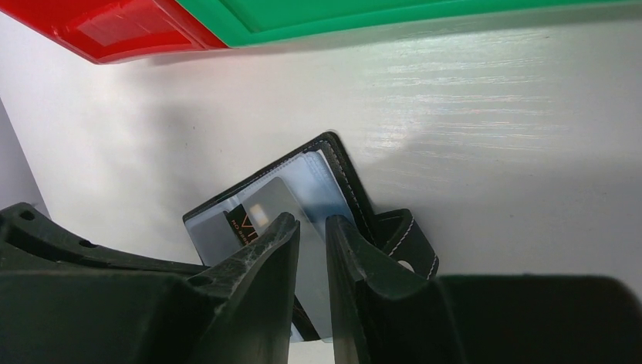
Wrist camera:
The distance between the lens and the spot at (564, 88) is 9.4 cm.
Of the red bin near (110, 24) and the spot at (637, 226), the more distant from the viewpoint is the red bin near (110, 24).
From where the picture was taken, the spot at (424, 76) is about 11.6 cm away.
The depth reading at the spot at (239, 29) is 10.7 cm.
